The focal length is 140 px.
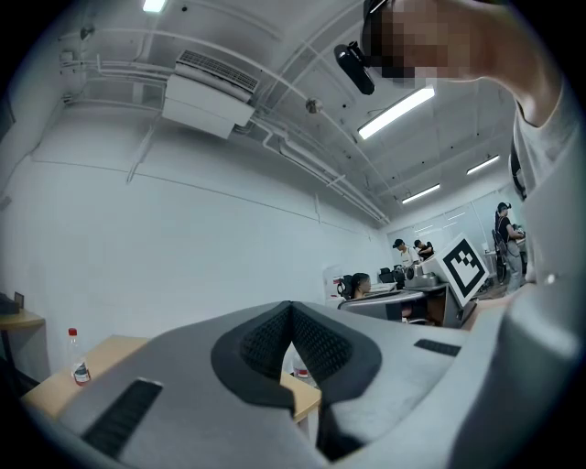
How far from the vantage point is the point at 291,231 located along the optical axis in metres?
1.971

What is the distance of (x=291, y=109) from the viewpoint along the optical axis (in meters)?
1.889

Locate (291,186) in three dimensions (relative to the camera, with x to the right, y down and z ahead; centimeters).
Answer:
(-2.6, -81.9, 232.3)

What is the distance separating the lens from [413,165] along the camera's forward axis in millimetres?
3240

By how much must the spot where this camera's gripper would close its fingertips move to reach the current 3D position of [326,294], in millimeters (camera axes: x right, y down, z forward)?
(503, 884, 1882)

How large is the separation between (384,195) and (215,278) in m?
5.456

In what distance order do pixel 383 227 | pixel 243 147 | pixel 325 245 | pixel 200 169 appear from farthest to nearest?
pixel 383 227
pixel 325 245
pixel 243 147
pixel 200 169

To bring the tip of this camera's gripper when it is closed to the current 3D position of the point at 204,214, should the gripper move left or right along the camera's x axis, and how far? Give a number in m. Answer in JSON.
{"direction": "left", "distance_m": 0.902}

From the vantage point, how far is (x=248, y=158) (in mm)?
1894

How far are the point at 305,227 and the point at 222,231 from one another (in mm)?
1258

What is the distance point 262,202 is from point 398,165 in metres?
4.248

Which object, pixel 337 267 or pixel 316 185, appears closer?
pixel 337 267

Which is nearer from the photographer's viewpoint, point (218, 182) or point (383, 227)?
point (218, 182)

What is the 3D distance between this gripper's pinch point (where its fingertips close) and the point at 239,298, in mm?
1360

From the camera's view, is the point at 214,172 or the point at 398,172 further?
the point at 398,172

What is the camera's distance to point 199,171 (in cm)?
133.3

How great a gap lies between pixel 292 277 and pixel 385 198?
484.9 centimetres

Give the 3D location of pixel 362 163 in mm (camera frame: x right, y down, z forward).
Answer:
(1891, -1925, 3329)

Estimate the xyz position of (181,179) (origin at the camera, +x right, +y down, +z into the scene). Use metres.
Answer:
(-1.175, -0.567, 1.176)

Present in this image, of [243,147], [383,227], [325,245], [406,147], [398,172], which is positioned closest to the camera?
[243,147]

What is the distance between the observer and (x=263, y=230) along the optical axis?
1.665 metres

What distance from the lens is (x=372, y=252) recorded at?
12.614 ft

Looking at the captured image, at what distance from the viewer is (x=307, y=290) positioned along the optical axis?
1802 millimetres

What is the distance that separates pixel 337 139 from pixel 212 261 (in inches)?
129.06

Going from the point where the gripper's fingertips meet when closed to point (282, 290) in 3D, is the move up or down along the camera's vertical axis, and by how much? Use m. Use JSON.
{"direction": "down", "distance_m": 0.624}

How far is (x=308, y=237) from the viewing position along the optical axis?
2156 mm

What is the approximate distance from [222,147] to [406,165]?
482.8 cm
